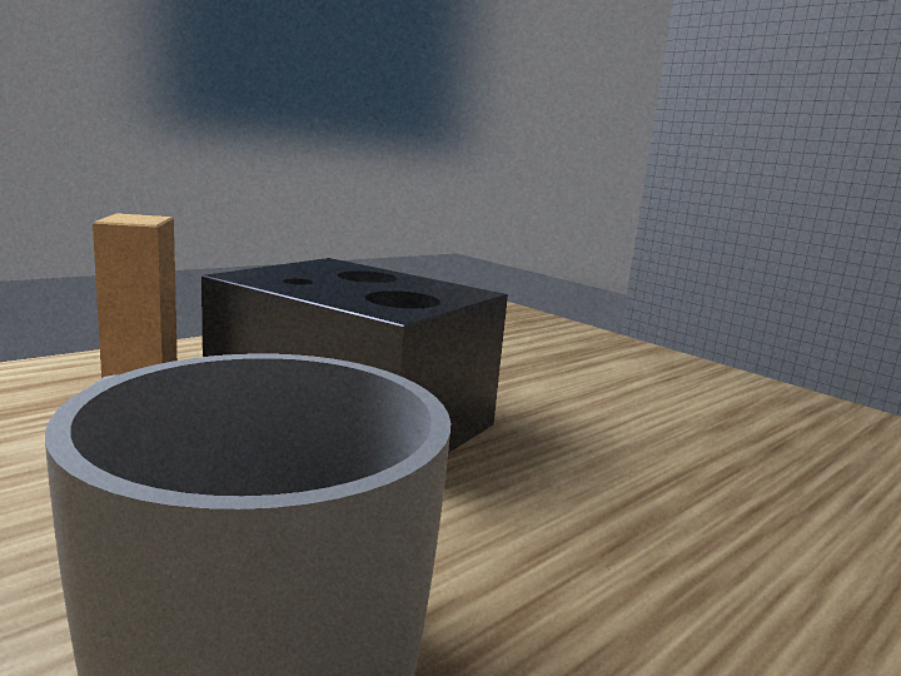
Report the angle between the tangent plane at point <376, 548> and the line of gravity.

2 deg

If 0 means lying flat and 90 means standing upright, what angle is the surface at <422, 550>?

88 deg

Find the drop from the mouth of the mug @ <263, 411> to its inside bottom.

6.3 centimeters

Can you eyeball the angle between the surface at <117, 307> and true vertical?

0 deg

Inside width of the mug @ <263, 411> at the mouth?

7.4 centimeters

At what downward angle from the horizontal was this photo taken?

16 deg

